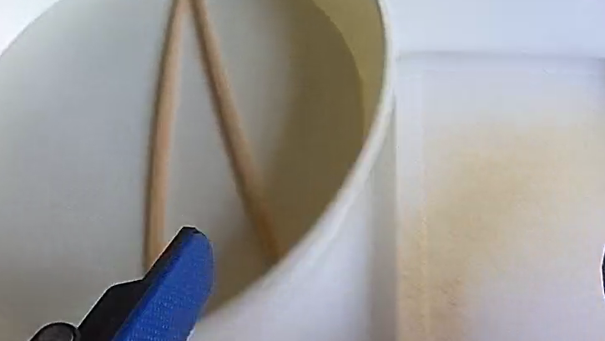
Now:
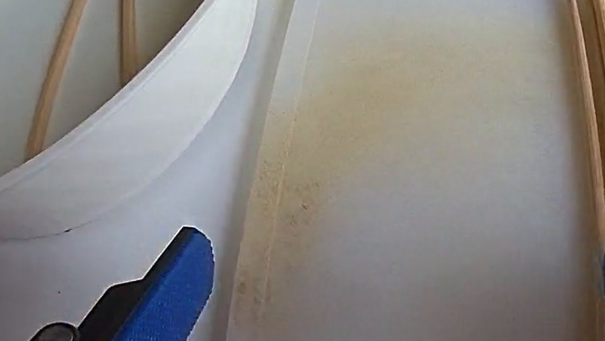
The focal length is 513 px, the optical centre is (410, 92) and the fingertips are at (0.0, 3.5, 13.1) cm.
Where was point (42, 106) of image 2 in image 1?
[150, 214]
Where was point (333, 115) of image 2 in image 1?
[459, 215]
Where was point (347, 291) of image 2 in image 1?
out of view
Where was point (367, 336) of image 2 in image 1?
out of view
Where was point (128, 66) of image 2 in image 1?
[243, 168]
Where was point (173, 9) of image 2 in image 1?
[281, 107]
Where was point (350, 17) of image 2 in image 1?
[454, 117]
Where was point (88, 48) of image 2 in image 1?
[190, 150]
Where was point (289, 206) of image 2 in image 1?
[437, 305]
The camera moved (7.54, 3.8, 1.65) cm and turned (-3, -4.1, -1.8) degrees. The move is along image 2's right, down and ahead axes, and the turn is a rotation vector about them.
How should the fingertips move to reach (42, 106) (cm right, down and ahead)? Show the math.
Same point in image 1: (150, 214)
Lens distortion: too large to triangulate
Depth ≈ 20.6 cm
Right of the camera ≈ -18.2 cm
Down from the camera ≈ 0.7 cm
Offset = (right, down, depth) − fingertips = (-18.2, 0.7, 20.6) − (0.0, 3.5, 13.1) = (-18.2, -2.8, 7.5) cm
Would the fingertips close on that exact spot? no
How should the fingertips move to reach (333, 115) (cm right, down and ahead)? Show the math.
Same point in image 1: (459, 215)
Lens distortion: small
With the camera's turn undone = (459, 215) rotated by (3, 4.1, 1.8) degrees = (492, 190)
Disparity in x = 492 − 333 = 159 px
Pixels from centre = 492 − 410 = 82 px
Depth = (focal length × move right − pixels from centre × move ahead) / disparity = (513 × 7.54 − 82 × 1.65) / 159 = (3868.02 − 135.3) / 159 = 3732.72 / 159 = 23.5 cm
Right of the camera = (x − centre x) × depth / focal length = (333 − 410) × 23.5 / 513 = -3.5 cm
Down from the camera = (y − centre y) × depth / focal length = (115 − 92) × 23.5 / 513 = 1.1 cm
Offset = (right, down, depth) − fingertips = (-3.5, 1.1, 23.5) − (0.0, 3.5, 13.1) = (-3.5, -2.4, 10.4) cm
Would the fingertips close on that exact spot? no
